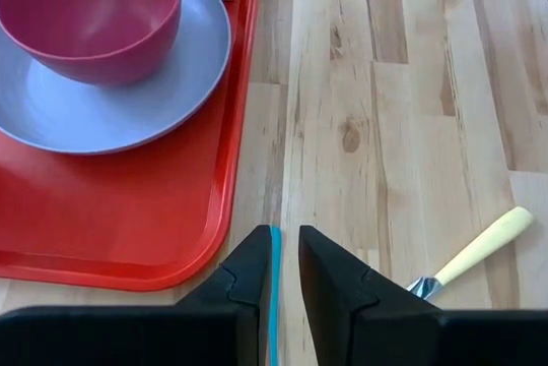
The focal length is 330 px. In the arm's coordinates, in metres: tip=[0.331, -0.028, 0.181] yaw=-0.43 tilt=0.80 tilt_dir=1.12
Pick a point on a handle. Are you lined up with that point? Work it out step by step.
Handle: at (510, 225)
Spot straight below the gripper: (268, 304)
Gap right in the image ≈ 0.214 m
Gap up in the image ≈ 0.062 m
Image right, in the arm's axes = (cos(yaw), sin(yaw)) = (cos(-0.43), sin(-0.43)) = (0.909, -0.417)
Image up, in the arm's axes = (-sin(yaw), cos(yaw)) = (0.417, 0.909)
Move = gap right × image right + gap up × image up = 0.214 × (0.909, -0.417) + 0.062 × (0.417, 0.909) = (0.220, -0.033) m
New position = tip + move = (0.331, -0.028) + (0.220, -0.033) = (0.551, -0.061) m
Length of the move = √(0.220² + (-0.033)²) = 0.222 m
Lined up (within 0.02 m)? 0.222 ≥ 0.02, so no
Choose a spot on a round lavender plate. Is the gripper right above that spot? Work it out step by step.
Round lavender plate: at (66, 116)
Spot straight below the gripper: (268, 304)
Gap right in the image ≈ -0.195 m
Gap up in the image ≈ 0.170 m
Image right, in the arm's axes = (cos(yaw), sin(yaw)) = (cos(-0.43), sin(-0.43)) = (0.909, -0.417)
Image up, in the arm's axes = (-sin(yaw), cos(yaw)) = (0.417, 0.909)
Move = gap right × image right + gap up × image up = -0.195 × (0.909, -0.417) + 0.170 × (0.417, 0.909) = (-0.106, 0.236) m
New position = tip + move = (0.331, -0.028) + (-0.106, 0.236) = (0.225, 0.208) m
Length of the move = √((-0.106)² + 0.236²) = 0.259 m
Lined up (within 0.02 m)? 0.259 ≥ 0.02, so no
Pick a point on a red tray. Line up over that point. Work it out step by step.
Red tray: at (111, 222)
Spot straight below the gripper: (268, 304)
Gap right in the image ≈ -0.138 m
Gap up in the image ≈ 0.068 m
Image right, in the arm's axes = (cos(yaw), sin(yaw)) = (cos(-0.43), sin(-0.43)) = (0.909, -0.417)
Image up, in the arm's axes = (-sin(yaw), cos(yaw)) = (0.417, 0.909)
Move = gap right × image right + gap up × image up = -0.138 × (0.909, -0.417) + 0.068 × (0.417, 0.909) = (-0.097, 0.119) m
New position = tip + move = (0.331, -0.028) + (-0.097, 0.119) = (0.234, 0.091) m
Length of the move = √((-0.097)² + 0.119²) = 0.154 m
Lined up to begin with (within 0.02 m)? 0.154 ≥ 0.02, so no
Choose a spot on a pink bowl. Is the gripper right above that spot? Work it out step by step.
Pink bowl: at (99, 40)
Spot straight below the gripper: (268, 304)
Gap right in the image ≈ -0.172 m
Gap up in the image ≈ 0.255 m
Image right, in the arm's axes = (cos(yaw), sin(yaw)) = (cos(-0.43), sin(-0.43)) = (0.909, -0.417)
Image up, in the arm's axes = (-sin(yaw), cos(yaw)) = (0.417, 0.909)
Move = gap right × image right + gap up × image up = -0.172 × (0.909, -0.417) + 0.255 × (0.417, 0.909) = (-0.050, 0.304) m
New position = tip + move = (0.331, -0.028) + (-0.050, 0.304) = (0.281, 0.276) m
Length of the move = √((-0.050)² + 0.304²) = 0.308 m
Lined up (within 0.02 m)? 0.308 ≥ 0.02, so no
